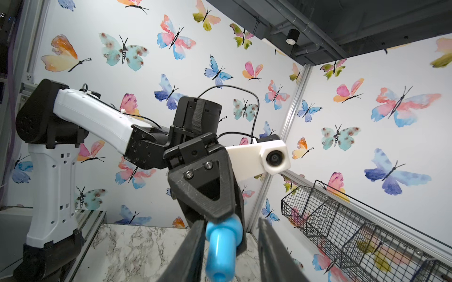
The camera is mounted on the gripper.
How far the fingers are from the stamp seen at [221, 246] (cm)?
About 1.0 centimeters.

